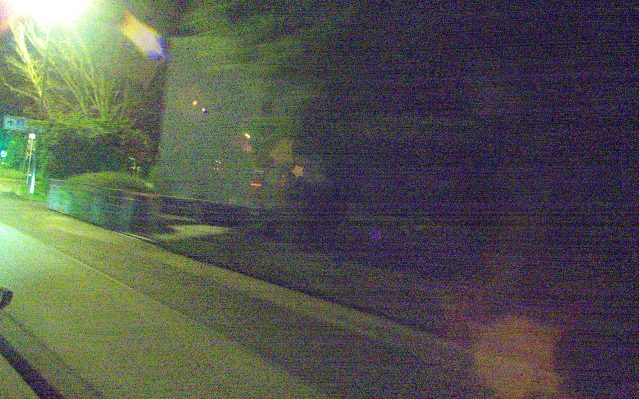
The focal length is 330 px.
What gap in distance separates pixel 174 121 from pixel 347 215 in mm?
8702

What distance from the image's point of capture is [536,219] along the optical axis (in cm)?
541

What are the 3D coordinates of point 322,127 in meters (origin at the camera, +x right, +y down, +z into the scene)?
(0.02, -1.42, 5.96)

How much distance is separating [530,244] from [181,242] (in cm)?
690

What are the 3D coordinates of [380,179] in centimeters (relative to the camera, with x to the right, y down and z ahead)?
(221, -104, 1212)

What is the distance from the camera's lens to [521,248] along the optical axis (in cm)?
561

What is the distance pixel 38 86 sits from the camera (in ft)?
65.6

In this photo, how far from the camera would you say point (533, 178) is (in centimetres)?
545

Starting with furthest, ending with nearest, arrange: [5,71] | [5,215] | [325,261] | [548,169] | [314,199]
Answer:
[5,71]
[5,215]
[314,199]
[325,261]
[548,169]

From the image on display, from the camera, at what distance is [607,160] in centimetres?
614

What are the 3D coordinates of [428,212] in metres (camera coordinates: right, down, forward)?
(4.71, 0.16, 14.42)

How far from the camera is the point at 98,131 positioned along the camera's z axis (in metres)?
16.7

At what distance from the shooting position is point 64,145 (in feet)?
51.8

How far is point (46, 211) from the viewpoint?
12.1 m

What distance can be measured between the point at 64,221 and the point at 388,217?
9254 mm

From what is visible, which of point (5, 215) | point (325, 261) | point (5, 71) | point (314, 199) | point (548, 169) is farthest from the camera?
point (5, 71)

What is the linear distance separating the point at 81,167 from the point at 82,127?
209cm

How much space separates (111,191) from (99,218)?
895 millimetres

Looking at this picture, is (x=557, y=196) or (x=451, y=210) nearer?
(x=557, y=196)

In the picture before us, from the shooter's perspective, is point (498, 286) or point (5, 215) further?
point (5, 215)

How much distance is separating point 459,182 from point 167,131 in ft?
38.0

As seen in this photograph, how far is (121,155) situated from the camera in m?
17.7

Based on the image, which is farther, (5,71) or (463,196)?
(5,71)
